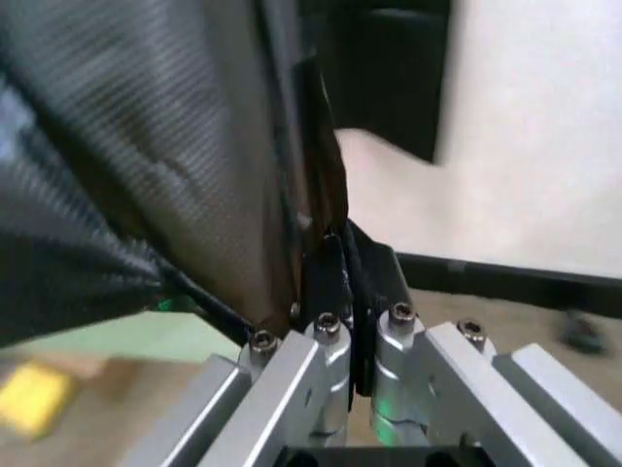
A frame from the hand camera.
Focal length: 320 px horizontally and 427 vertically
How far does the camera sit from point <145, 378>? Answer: 521 mm
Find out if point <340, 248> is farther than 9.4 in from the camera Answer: no
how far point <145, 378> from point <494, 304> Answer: 563 mm
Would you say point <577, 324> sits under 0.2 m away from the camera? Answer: no
